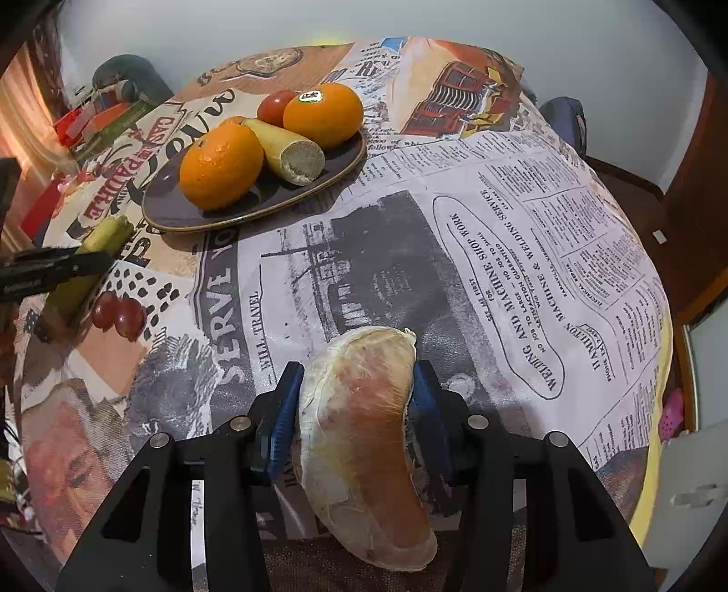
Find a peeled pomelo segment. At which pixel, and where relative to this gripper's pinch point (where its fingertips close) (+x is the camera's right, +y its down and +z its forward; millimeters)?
[364,433], offset (2, 9, -40)

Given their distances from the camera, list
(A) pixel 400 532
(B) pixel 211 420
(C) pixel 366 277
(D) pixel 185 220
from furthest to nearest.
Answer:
(D) pixel 185 220, (C) pixel 366 277, (B) pixel 211 420, (A) pixel 400 532

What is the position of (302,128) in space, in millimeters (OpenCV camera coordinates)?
(-41, -131, 181)

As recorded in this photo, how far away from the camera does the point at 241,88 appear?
337mm

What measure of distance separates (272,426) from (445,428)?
0.05 meters

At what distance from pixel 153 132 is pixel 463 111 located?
47.6 cm

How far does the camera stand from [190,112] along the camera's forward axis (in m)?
0.34

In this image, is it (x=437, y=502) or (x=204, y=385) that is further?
(x=204, y=385)

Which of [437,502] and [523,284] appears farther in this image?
[523,284]

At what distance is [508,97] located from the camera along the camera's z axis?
256mm

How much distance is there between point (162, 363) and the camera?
123 millimetres

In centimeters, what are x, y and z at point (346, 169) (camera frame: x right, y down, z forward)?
(-0.6, -8.8, 17.2)

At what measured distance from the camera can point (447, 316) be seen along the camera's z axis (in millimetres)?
126

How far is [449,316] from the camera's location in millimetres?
125

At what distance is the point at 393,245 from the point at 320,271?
0.138ft

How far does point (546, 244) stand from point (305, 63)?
0.50 metres

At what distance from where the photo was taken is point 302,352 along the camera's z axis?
0.415ft

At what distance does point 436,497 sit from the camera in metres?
0.09
